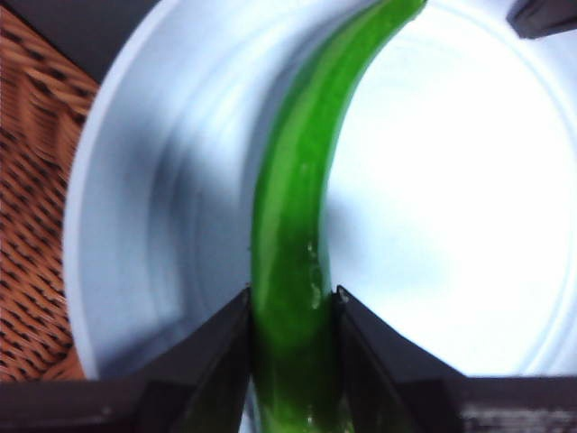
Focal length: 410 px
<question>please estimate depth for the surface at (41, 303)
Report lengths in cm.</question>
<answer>The depth of the surface at (41, 303) is 20.1 centimeters.</answer>
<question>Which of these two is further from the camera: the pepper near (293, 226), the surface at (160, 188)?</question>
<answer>Of the pepper near (293, 226) and the surface at (160, 188), the one with the larger depth is the surface at (160, 188).</answer>
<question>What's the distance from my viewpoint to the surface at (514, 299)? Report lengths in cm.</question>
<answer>Seen from the camera, the surface at (514, 299) lies at a depth of 20.0 centimeters.</answer>
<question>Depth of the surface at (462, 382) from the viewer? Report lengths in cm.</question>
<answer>The surface at (462, 382) lies at roughly 6.6 centimeters from the camera.</answer>
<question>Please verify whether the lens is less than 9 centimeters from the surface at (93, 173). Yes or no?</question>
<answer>No.</answer>
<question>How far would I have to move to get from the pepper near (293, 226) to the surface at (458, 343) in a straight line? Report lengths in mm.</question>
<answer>The straight-line distance between the pepper near (293, 226) and the surface at (458, 343) is 128 millimeters.</answer>
